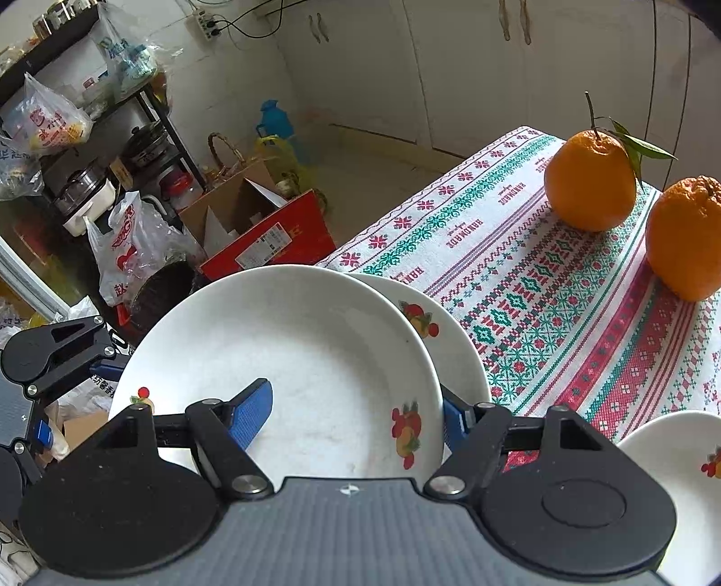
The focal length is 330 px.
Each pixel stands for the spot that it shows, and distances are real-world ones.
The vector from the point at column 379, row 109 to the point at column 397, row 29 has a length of 40.7 cm.
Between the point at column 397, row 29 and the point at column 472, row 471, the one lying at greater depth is the point at column 397, row 29.
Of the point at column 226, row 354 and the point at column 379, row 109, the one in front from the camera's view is the point at column 226, row 354.
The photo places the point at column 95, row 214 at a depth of 90.6 cm.
